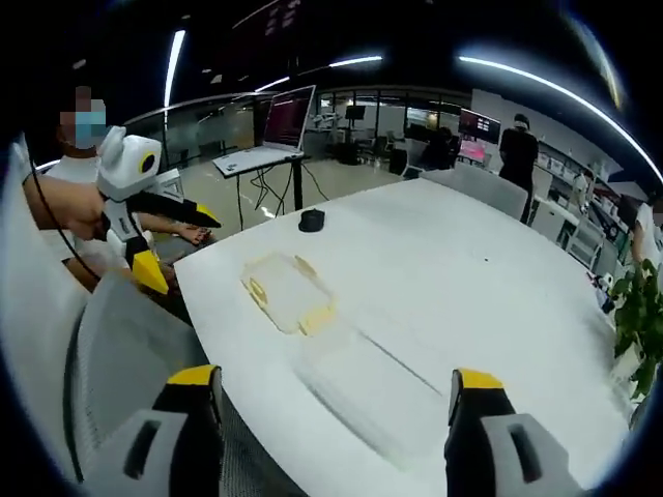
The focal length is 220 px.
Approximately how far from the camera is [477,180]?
2.916 feet

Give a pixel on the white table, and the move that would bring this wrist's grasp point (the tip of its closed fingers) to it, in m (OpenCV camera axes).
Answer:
(465, 280), offset (0.269, -0.020, 0.271)

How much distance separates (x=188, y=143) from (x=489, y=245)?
578.5 cm

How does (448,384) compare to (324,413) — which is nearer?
(324,413)

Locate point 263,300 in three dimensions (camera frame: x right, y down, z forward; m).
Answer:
(-0.105, 0.057, 0.319)

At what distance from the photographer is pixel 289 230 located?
1.751 feet

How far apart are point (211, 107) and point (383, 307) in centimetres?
599.5

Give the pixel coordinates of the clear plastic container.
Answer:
(287, 290)

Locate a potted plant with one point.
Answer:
(640, 311)

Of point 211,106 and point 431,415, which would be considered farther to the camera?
point 211,106

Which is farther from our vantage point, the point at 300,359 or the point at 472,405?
the point at 300,359

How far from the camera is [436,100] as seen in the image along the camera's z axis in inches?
127.89

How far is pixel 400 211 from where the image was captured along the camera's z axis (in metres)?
0.65

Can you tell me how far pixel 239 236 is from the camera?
0.51 metres

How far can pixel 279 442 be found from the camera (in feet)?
0.57

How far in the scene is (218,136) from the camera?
415.9 centimetres

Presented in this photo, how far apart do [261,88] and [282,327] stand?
632.4cm

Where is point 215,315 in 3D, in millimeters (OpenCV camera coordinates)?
(-191, 85, 314)

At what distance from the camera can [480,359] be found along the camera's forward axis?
9.91 inches

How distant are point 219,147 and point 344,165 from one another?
314.3cm
